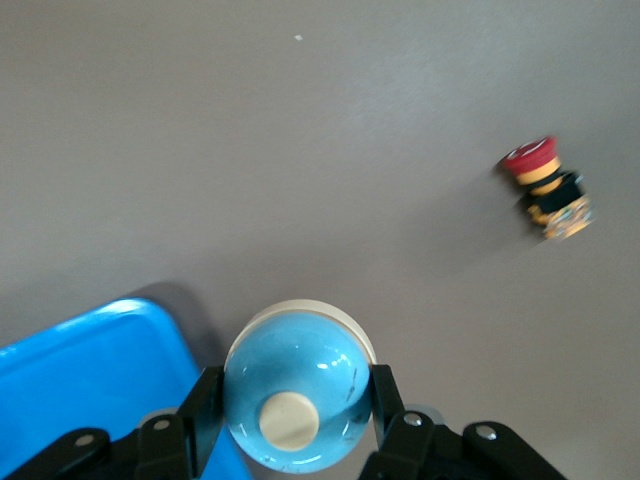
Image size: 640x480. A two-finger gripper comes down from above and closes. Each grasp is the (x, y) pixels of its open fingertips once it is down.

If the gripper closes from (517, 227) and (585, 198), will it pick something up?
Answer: Yes

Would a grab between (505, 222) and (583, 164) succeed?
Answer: Yes

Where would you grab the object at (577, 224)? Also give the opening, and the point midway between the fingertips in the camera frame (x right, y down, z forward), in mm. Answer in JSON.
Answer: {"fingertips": [[511, 206], [573, 169]], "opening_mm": 59, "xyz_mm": [183, -44, 319]}

